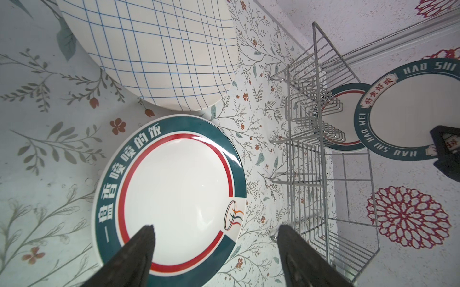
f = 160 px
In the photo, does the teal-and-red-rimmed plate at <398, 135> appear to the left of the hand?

No

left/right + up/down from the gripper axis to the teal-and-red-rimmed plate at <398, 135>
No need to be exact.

You'd move 37 cm right and 5 cm down.

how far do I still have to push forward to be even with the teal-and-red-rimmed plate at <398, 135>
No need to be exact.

24 cm from the fingertips.

